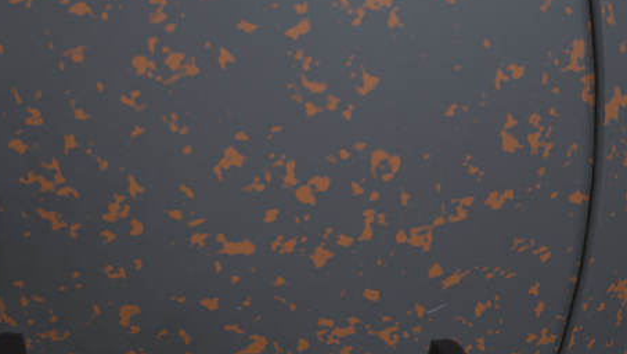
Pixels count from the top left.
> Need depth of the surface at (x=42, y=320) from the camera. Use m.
About 0.170 meters.
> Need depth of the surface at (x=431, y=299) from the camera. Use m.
About 0.182 meters.
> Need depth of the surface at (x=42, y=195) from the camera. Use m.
About 0.155 meters.
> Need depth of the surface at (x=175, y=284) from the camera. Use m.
About 0.170 meters.
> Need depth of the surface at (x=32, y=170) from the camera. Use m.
About 0.152 meters.
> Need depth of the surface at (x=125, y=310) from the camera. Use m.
About 0.171 meters.
